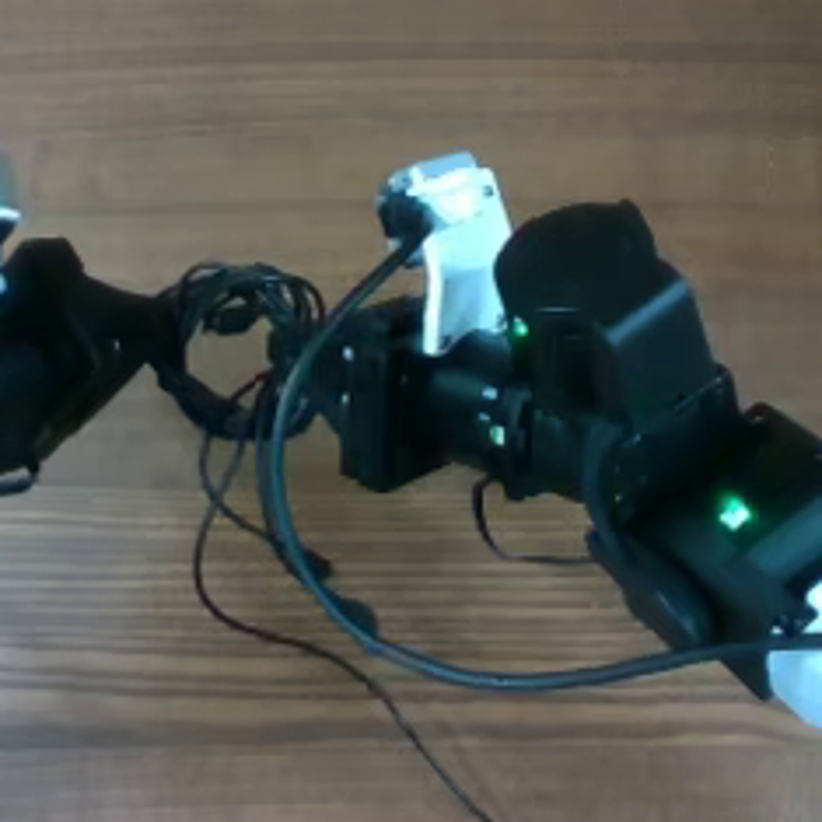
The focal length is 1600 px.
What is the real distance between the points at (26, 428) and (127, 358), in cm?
5.8
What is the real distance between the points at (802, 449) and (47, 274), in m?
0.306
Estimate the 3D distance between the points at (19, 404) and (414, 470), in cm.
16.7
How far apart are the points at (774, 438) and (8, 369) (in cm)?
30.2
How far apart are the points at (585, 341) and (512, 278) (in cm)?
3.5
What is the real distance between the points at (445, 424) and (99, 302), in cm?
18.0
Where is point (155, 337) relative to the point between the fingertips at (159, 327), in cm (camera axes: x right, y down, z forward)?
-0.1, 0.5, -1.6
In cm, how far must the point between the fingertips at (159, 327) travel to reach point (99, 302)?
4.5
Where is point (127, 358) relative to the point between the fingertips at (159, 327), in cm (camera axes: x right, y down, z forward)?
-1.1, 1.6, -5.0
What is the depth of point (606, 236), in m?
0.561
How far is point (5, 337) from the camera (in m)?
0.664
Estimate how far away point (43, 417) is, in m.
0.685
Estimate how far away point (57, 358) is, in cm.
67.2
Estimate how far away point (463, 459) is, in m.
0.651
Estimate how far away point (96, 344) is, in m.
0.661
